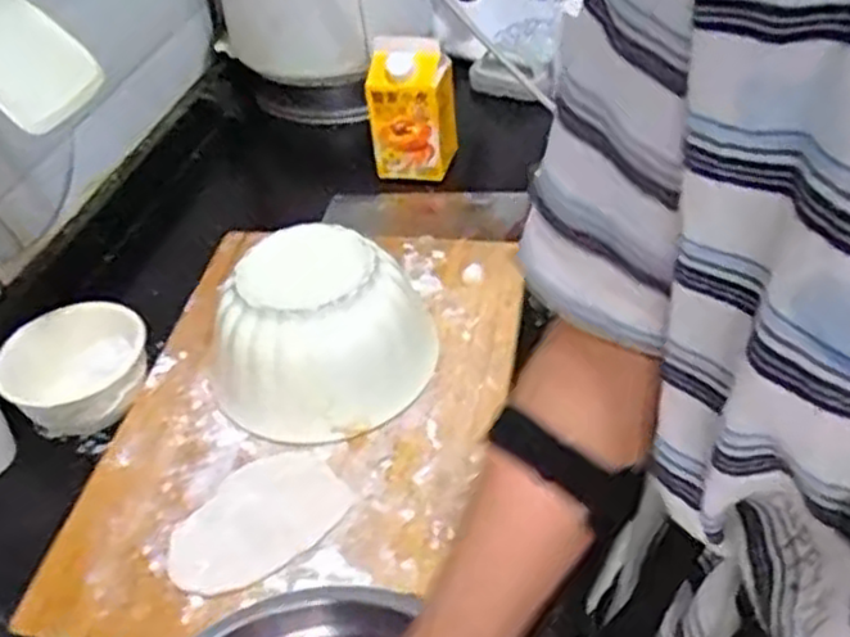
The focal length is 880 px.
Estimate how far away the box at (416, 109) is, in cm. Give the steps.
Endpoints: (405, 36), (416, 180)
Physical size ~ 15.7 cm
Size in the image = sqrt((416 - 405)**2 + (180 - 36)**2) = 144 px
Depth = focal length * physical size / size in the image = 880 * 15.7 / 144 = 95.9 cm
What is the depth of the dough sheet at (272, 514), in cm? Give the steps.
Endpoints: (170, 581), (331, 469)
Physical size ~ 13.7 cm
Size in the image = sqrt((331 - 170)**2 + (581 - 469)**2) = 196 px
Depth = focal length * physical size / size in the image = 880 * 13.7 / 196 = 61.5 cm
